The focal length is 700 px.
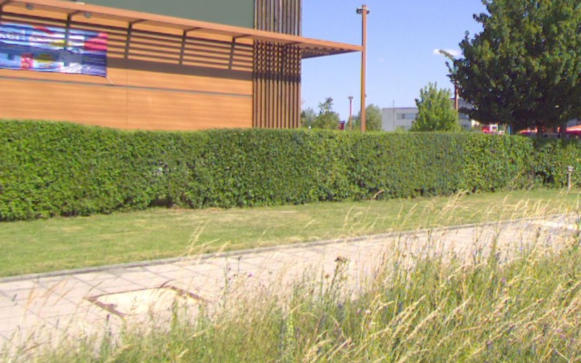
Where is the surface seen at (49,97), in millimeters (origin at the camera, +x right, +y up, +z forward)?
(-5430, 1849, 16793)

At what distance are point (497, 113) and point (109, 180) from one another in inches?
443

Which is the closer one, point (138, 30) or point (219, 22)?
point (138, 30)

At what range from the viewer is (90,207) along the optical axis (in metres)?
11.2

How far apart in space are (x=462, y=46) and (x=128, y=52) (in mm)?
9227

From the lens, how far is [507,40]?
1742 centimetres

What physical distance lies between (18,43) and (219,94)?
506cm

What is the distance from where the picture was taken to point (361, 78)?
78.1 ft

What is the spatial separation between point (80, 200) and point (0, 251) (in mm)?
3052

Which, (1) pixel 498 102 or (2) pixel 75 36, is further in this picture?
(1) pixel 498 102

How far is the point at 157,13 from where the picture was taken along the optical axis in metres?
18.2

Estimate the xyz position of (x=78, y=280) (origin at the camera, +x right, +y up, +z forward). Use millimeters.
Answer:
(-1929, -873, 6807)

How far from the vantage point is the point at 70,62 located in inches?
669

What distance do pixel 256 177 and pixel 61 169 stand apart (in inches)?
134

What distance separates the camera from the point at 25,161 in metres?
10.6

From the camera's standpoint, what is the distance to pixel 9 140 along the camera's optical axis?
1052 cm

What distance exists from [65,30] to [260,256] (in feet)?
35.3

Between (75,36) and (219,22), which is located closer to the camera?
(75,36)

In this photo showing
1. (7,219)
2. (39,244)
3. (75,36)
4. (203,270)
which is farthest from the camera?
(75,36)

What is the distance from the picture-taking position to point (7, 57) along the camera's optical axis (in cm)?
1620

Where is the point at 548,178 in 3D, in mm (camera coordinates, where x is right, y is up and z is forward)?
(7100, 86, 18583)

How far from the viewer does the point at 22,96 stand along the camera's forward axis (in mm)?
16483

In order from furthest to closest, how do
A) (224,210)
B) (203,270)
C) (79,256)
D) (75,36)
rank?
(75,36) → (224,210) → (79,256) → (203,270)
